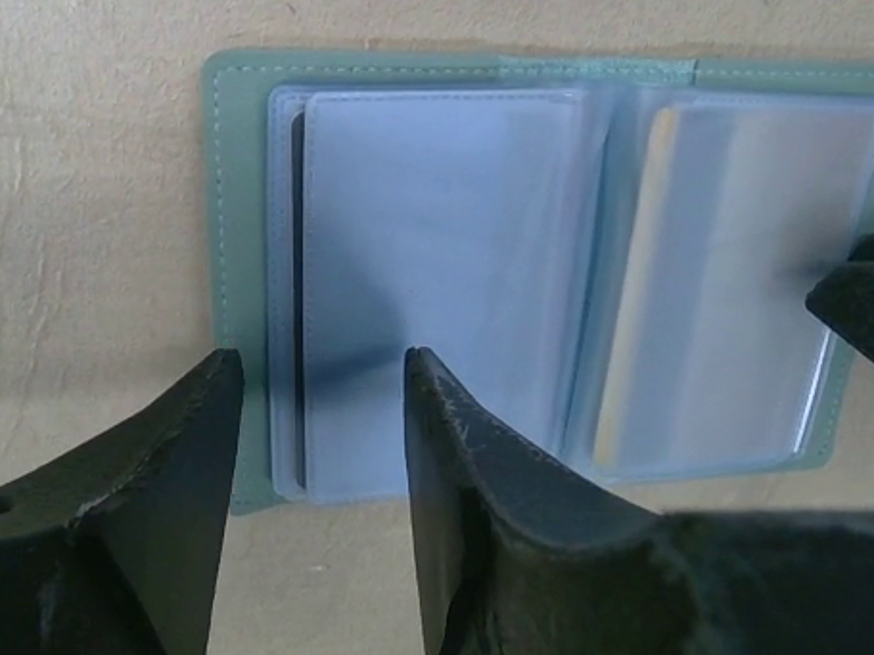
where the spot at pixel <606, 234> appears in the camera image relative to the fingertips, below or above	above
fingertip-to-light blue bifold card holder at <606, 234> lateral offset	0.064 m right
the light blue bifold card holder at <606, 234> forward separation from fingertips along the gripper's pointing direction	0.033 m
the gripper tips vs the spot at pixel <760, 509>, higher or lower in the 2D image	higher
